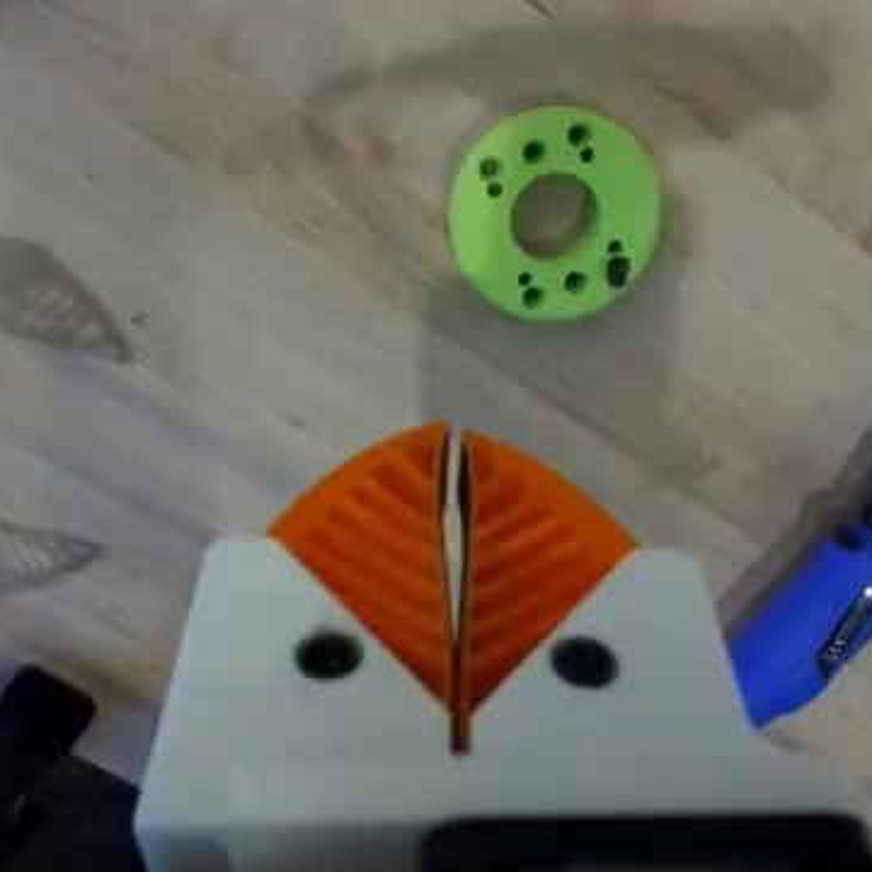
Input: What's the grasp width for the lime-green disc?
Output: 8.9 cm.
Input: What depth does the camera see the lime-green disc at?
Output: 36.3 cm.
